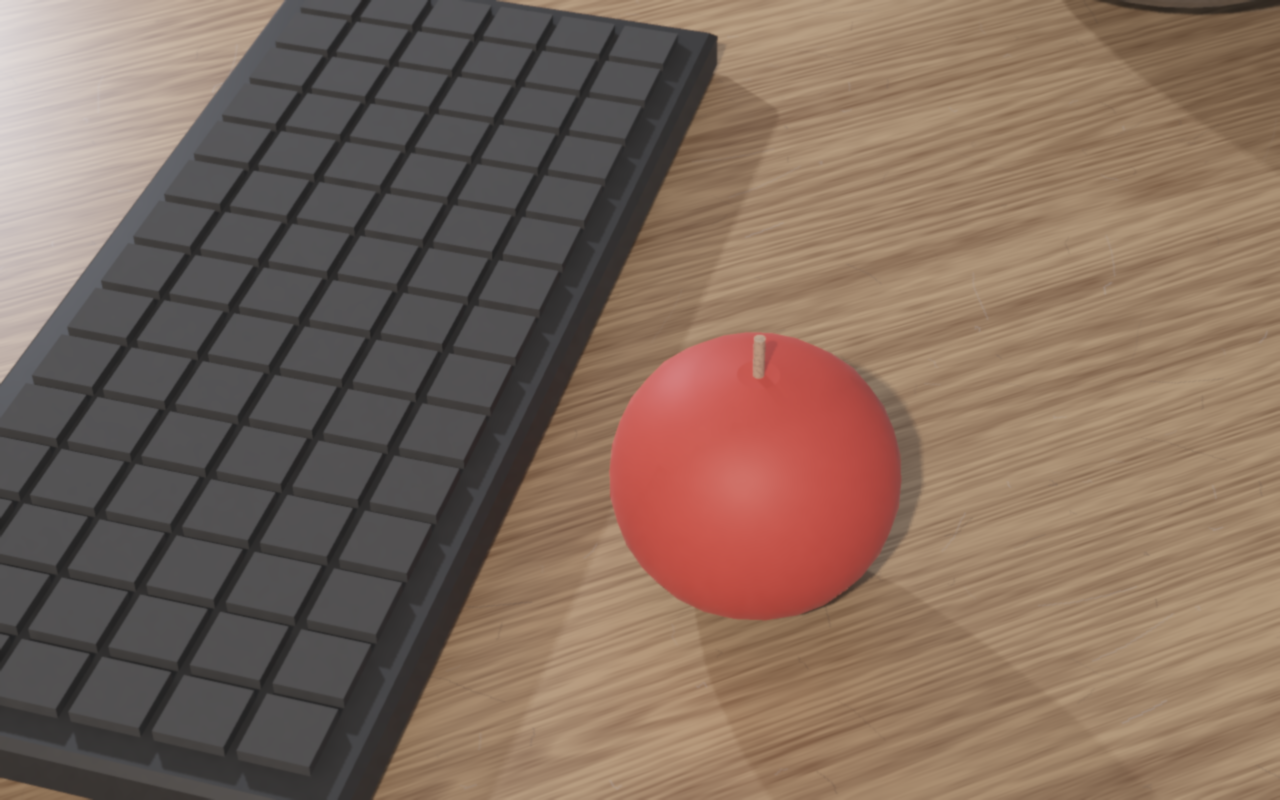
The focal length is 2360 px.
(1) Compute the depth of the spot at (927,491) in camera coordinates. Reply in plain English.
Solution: Close to 56.5 cm.
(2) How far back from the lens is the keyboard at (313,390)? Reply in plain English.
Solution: Roughly 56.8 cm from the viewpoint.
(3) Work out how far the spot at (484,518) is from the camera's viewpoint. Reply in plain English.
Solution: Somewhere near 54.2 cm.
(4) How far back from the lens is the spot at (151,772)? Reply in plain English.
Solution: Around 48.5 cm.
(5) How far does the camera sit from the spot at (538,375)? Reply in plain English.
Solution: Its depth is about 57.6 cm.
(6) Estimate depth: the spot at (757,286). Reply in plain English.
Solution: It's about 62.3 cm away.
